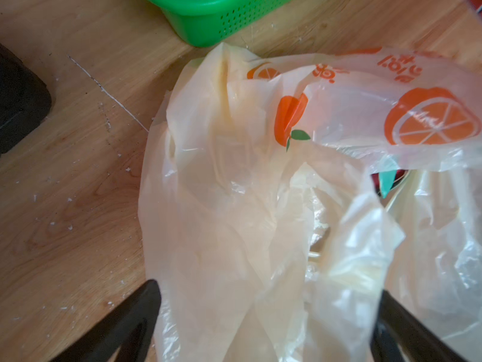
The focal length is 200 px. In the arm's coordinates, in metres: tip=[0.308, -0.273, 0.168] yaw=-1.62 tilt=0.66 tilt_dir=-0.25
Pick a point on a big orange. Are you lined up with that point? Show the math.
Big orange: at (430, 117)
Where the gripper would land if lowered vertically: (236, 243)
Offset right in the image ~ 0.126 m
Offset up in the image ~ 0.095 m
Image right, in the arm's axes = (cos(yaw), sin(yaw)) = (cos(-1.62), sin(-1.62)) = (-0.049, -0.999)
Image up, in the arm's axes = (-sin(yaw), cos(yaw)) = (0.999, -0.049)
Move = offset right * image right + offset up * image up = 0.126 * (-0.049, -0.999) + 0.095 * (0.999, -0.049) = (0.089, -0.131) m
New position = tip + move = (0.308, -0.273) + (0.089, -0.131) = (0.397, -0.404) m
Length of the move = sqrt(0.089**2 + (-0.131)**2) = 0.158 m
Lined up (within 0.02 m)? 0.158 >= 0.02, so no
